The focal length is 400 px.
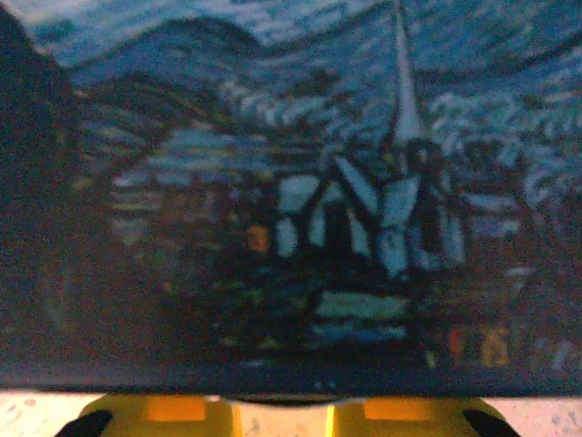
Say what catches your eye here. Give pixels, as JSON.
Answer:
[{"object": "tin", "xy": [309, 204]}]

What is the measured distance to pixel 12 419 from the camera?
106 mm

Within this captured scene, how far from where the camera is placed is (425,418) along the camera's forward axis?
0.061 m

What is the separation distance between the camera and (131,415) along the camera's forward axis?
0.203ft

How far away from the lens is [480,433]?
0.058 metres

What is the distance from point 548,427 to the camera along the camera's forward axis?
0.104m

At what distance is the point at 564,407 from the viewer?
10.5cm
